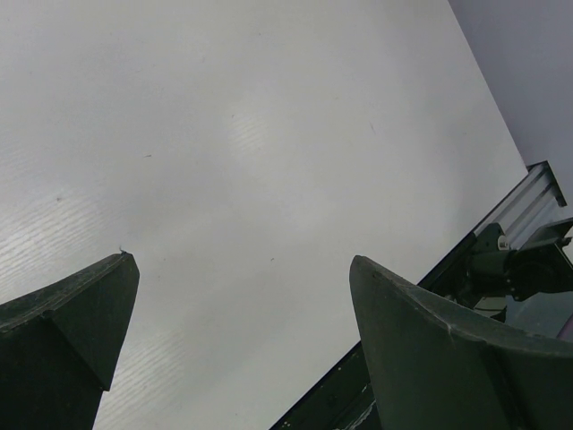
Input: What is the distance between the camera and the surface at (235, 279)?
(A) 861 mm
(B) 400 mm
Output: B
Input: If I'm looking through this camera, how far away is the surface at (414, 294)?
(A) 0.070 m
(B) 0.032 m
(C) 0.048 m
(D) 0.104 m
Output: D
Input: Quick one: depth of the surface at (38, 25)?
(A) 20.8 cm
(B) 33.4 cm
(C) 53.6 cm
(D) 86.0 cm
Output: B
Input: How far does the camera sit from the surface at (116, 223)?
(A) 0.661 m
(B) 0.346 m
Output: B
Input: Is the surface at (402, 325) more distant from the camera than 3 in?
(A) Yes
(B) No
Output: A
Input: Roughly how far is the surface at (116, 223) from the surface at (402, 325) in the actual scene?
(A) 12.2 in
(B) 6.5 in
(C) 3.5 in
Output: A
